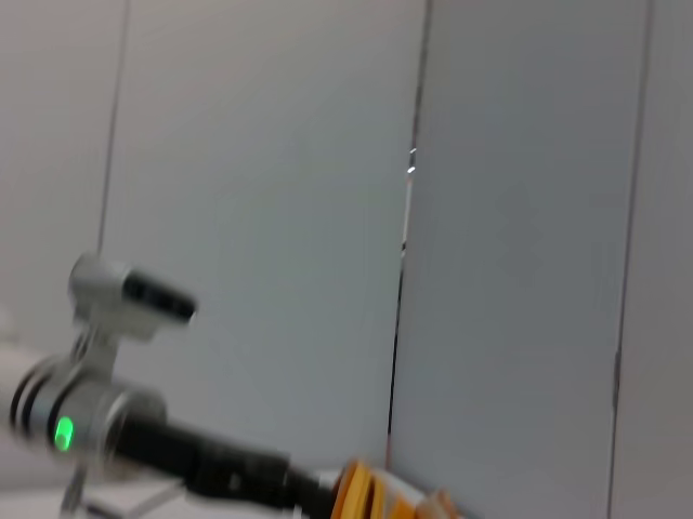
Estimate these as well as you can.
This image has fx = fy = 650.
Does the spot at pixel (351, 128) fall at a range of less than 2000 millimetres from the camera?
Yes.

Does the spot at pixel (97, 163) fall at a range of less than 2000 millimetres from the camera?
Yes.

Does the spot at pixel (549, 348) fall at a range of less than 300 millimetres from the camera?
No.

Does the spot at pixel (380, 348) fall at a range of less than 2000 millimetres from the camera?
Yes.

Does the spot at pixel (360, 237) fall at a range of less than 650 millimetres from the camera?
No.

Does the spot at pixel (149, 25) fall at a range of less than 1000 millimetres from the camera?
Yes.

